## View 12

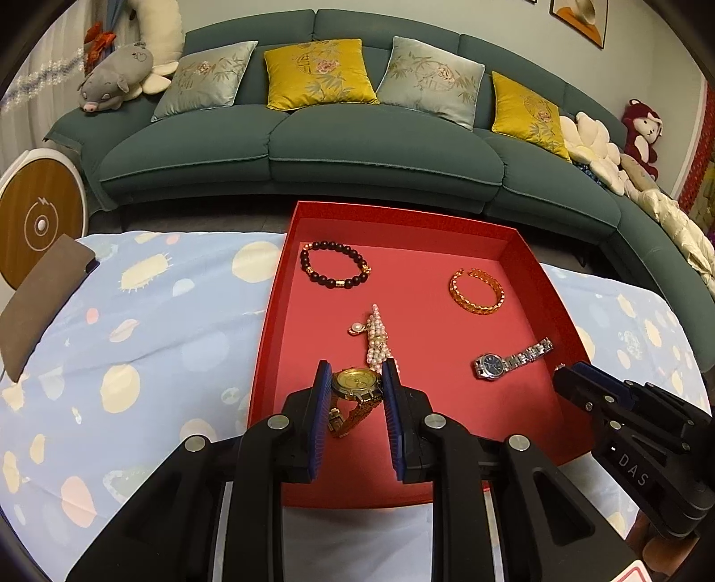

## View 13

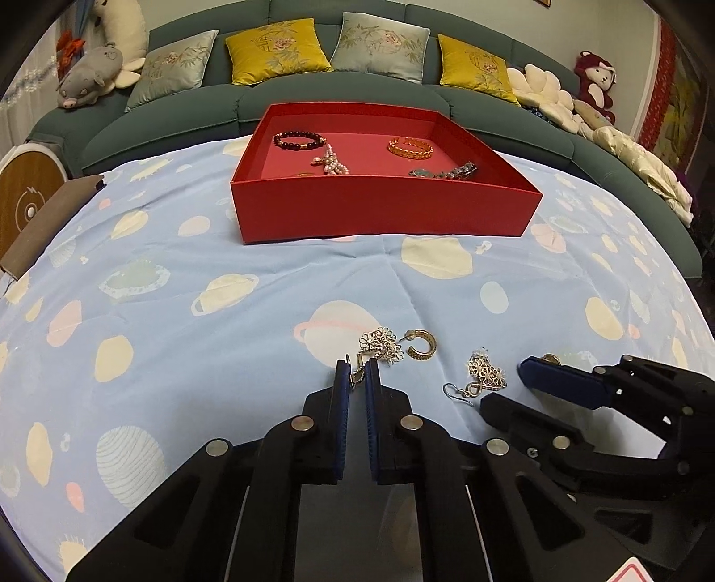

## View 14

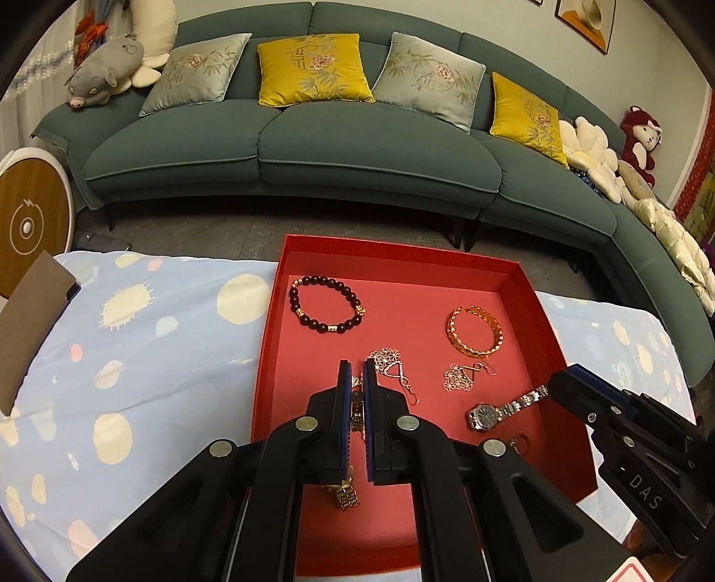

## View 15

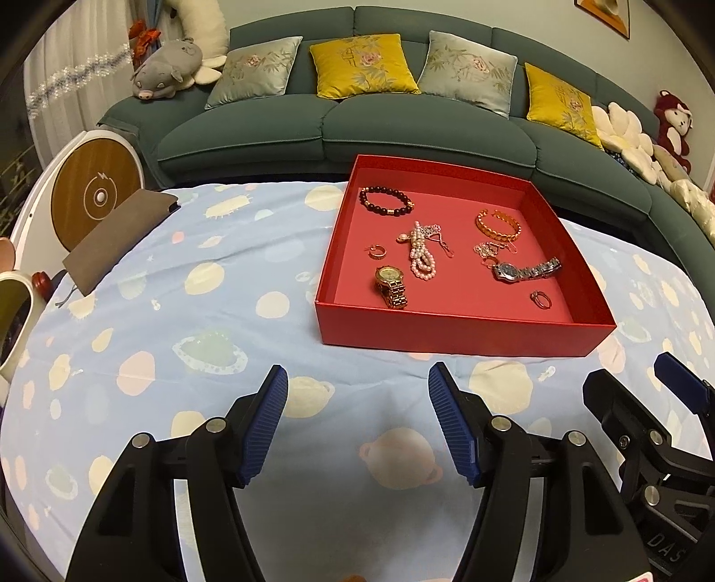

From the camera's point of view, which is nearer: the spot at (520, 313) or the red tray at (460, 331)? The red tray at (460, 331), by the look of it.
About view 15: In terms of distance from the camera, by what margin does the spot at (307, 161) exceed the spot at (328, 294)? The spot at (307, 161) is farther by 621 millimeters.
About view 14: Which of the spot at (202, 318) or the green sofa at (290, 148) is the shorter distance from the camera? the spot at (202, 318)
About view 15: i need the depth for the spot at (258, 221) I'd estimate 299 millimeters.
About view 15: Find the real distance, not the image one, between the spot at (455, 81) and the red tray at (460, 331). It's about 1179 millimeters.
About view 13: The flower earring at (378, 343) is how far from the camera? The flower earring at (378, 343) sits about 144 millimeters away.
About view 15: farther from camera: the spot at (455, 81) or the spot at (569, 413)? That's the spot at (455, 81).
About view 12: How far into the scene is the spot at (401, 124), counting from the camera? Somewhere near 720 millimeters.
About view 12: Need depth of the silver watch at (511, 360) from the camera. Depth: 204 millimeters.
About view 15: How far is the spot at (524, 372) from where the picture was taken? 183 millimeters or so.
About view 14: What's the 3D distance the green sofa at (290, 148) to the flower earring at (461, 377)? About 656 millimeters apart.
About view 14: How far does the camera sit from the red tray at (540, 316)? The red tray at (540, 316) sits about 222 millimeters away.
